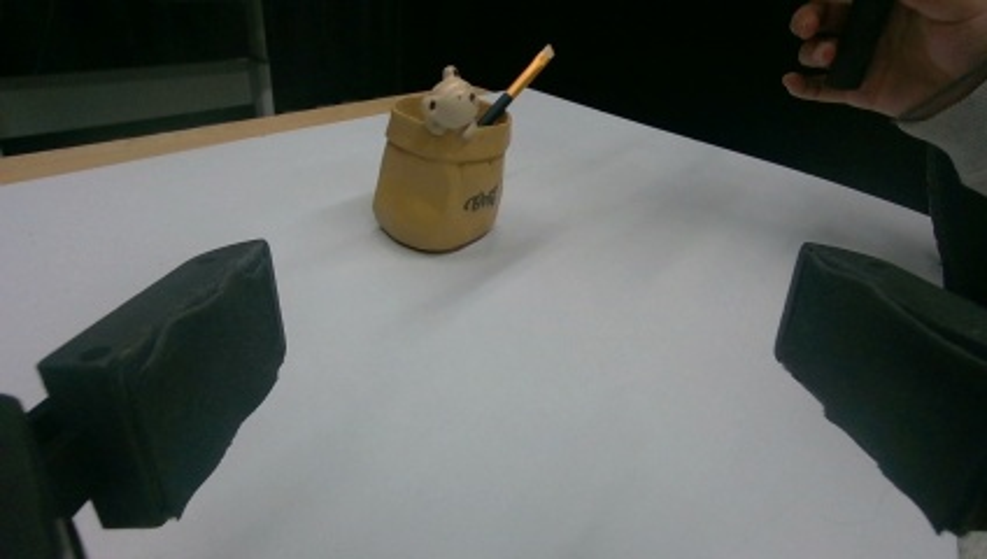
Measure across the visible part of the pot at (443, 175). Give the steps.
Physical size ≈ 7.5 cm
Edge pixels: (379, 166), (500, 188)
Size in pixels = √((500 − 379)² + (188 − 166)²) = 123 px
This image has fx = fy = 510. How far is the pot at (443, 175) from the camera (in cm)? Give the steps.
Depth = focal length × physical size / size in pixels = 510 × 7.5 / 123 = 31.1 cm
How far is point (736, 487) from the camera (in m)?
0.20
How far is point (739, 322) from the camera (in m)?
0.30
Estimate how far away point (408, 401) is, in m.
0.21
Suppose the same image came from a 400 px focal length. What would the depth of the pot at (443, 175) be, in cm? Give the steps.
Depth = focal length × physical size / size in pixels = 400 × 7.5 / 123 = 24.4 cm
